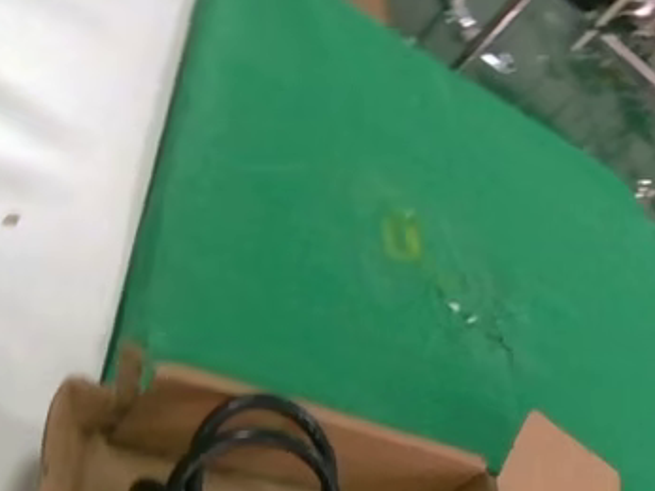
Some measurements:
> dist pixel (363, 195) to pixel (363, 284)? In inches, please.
3.4
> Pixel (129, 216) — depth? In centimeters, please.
40.8
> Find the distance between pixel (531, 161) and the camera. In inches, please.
29.5
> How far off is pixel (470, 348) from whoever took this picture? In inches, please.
19.6
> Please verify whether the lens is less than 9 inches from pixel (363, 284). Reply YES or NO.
NO
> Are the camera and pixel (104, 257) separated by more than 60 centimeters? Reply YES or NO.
NO
